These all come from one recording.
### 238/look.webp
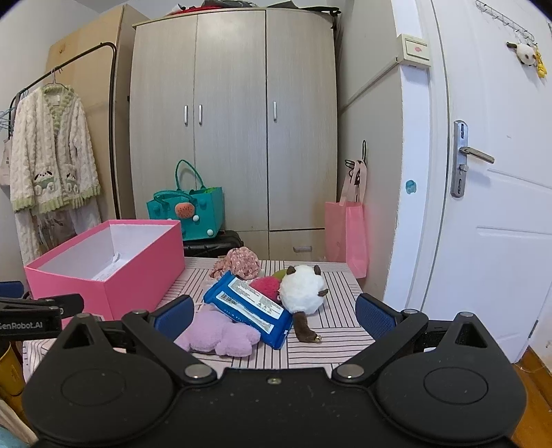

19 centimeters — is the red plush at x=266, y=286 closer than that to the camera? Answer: nope
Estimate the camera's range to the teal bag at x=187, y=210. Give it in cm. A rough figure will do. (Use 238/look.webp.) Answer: It's 102 centimeters away.
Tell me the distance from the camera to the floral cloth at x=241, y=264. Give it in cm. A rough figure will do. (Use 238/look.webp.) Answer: Its depth is about 48 centimeters.
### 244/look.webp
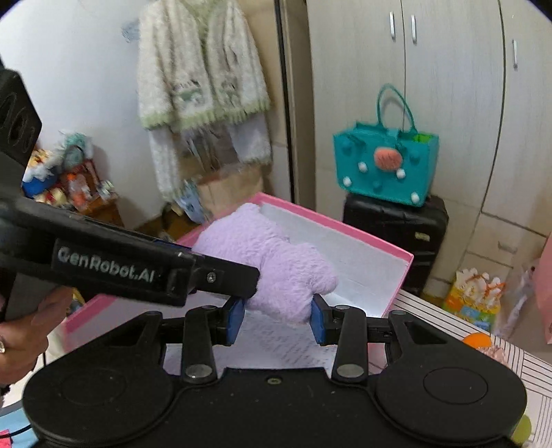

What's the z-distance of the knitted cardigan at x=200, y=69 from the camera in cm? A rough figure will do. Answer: About 81 centimeters from the camera.
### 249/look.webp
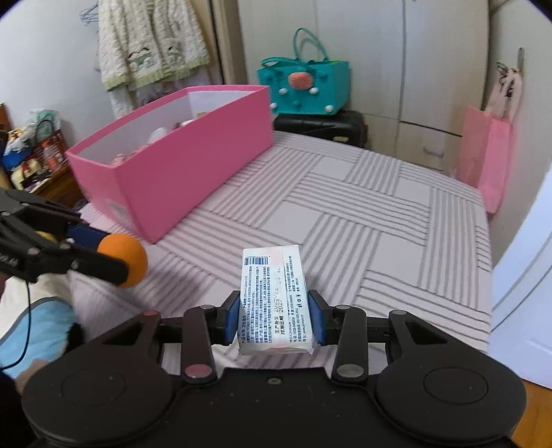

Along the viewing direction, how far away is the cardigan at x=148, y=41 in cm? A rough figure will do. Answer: It's about 81 centimeters away.
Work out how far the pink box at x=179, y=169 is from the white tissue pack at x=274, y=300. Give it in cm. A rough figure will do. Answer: 21 centimeters or so.
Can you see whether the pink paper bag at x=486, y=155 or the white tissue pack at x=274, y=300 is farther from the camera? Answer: I think the pink paper bag.
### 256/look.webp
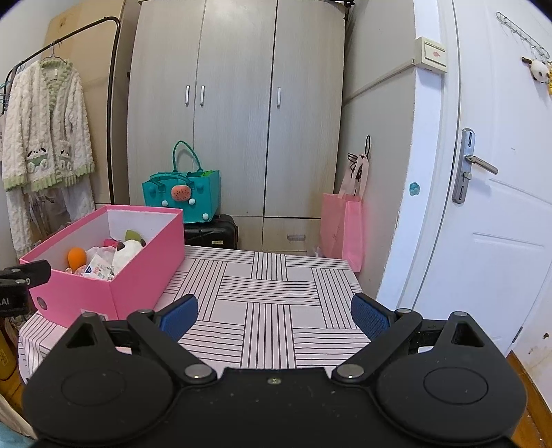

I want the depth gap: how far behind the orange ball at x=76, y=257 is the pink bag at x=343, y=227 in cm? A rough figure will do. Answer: Close to 48 centimeters.
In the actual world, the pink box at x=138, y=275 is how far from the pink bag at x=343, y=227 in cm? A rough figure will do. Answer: About 69 centimeters.
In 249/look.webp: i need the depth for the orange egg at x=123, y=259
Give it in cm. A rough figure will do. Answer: 16 centimeters.
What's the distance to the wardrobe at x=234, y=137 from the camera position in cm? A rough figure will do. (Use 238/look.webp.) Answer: It's about 115 centimeters away.
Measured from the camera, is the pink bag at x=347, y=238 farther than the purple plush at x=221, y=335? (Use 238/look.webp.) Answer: yep
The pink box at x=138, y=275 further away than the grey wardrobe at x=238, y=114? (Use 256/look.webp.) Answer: nope
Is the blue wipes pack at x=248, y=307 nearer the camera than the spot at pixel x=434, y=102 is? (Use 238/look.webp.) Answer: yep
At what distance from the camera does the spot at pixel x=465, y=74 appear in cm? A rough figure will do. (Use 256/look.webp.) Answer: The camera is 46 centimeters from the spot at pixel x=465, y=74.
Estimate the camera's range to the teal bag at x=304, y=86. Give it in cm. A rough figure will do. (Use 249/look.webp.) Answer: That's 79 centimeters.
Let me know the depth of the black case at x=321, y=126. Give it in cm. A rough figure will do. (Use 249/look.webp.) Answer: I'd say 87 centimeters.
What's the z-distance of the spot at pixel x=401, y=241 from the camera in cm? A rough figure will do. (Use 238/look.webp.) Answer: About 66 centimeters.
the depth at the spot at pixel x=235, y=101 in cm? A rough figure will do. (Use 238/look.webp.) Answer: It's about 109 centimeters away.
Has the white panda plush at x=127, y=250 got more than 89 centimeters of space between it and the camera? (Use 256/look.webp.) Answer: nope
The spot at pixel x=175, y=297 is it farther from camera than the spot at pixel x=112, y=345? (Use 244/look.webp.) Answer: yep
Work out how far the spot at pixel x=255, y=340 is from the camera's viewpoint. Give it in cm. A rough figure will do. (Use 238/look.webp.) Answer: Looks like 32 centimeters.
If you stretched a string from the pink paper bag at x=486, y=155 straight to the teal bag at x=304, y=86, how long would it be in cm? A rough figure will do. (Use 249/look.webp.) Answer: It's about 64 centimeters.
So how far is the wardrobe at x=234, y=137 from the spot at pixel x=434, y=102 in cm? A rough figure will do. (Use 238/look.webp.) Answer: Roughly 89 centimeters in a straight line.
